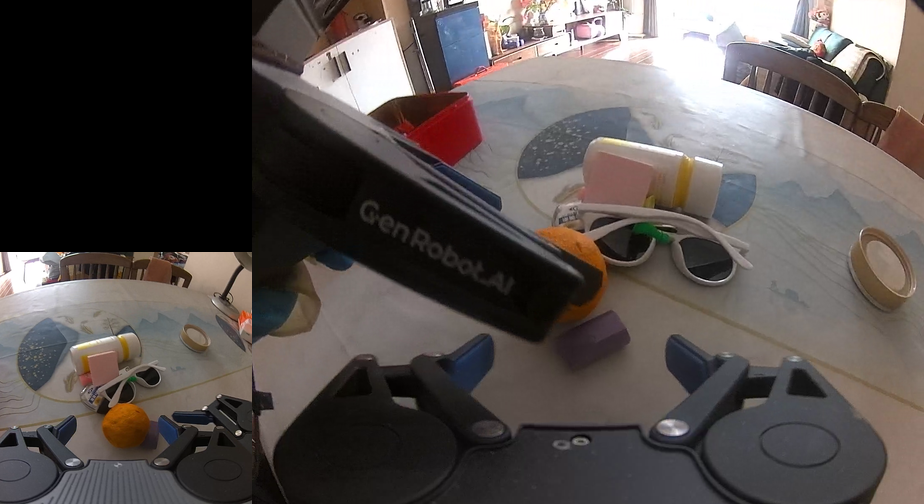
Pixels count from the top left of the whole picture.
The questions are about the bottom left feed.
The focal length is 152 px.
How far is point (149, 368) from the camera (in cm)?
23.7
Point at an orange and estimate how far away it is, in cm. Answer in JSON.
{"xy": [125, 425], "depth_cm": 15.0}
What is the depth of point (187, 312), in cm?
41.0
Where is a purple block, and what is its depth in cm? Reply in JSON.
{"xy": [151, 435], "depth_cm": 18.5}
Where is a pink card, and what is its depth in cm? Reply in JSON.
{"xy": [103, 367], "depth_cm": 20.3}
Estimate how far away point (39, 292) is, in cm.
37.9
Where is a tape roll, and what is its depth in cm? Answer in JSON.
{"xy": [194, 337], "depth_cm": 30.8}
